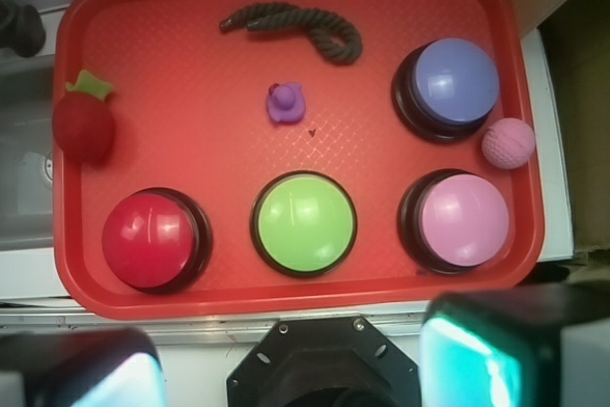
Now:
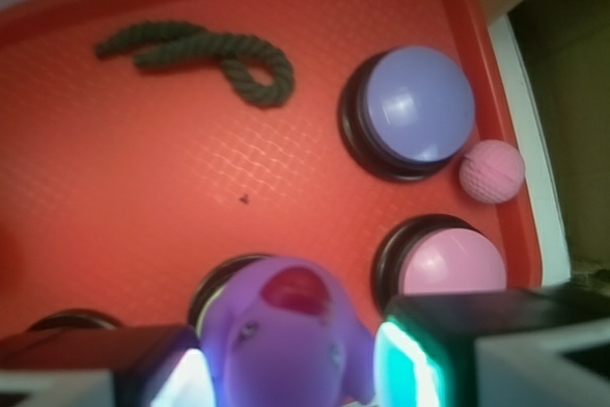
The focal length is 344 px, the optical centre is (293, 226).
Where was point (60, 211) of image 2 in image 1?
[176, 117]
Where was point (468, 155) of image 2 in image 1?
[490, 127]
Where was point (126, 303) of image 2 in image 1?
[208, 192]
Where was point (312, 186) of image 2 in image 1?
[364, 132]
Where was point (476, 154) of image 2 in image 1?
[497, 125]
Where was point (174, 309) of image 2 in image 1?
[243, 203]
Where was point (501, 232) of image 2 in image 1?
[513, 197]
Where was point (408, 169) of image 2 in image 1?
[441, 129]
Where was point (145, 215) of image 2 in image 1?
[236, 130]
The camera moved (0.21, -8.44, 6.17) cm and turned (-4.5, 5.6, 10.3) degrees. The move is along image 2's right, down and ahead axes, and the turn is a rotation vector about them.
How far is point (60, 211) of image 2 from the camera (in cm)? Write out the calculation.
Match in image 1: (176, 117)
Lens distortion: too large to triangulate
Depth ≈ 21.0 cm
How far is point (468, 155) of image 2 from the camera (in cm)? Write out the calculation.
Match in image 1: (490, 127)
Lens distortion: small
Without the rotation = (490, 127) rotated by (4.5, -5.6, -10.3) degrees = (430, 72)
Shift in y = 72 - 155 = -83 px
Pixels from centre = 72 - 226 = -154 px
Depth = (focal length × move down - pixels from centre × move ahead) / shift = (344 × (-8.44) - (-154) × 6.17) / (-83) = (-2903.36 - (-950.18)) / (-83) = -1953.18 / (-83) = 23.5 cm
